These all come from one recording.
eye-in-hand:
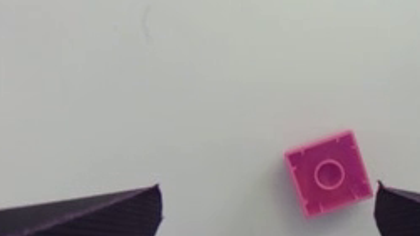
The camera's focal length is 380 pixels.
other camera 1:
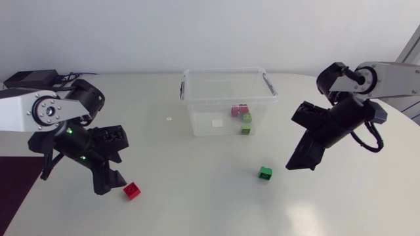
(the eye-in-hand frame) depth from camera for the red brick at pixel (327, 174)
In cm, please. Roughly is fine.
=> 16cm
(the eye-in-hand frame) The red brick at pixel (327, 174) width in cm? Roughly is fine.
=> 3cm
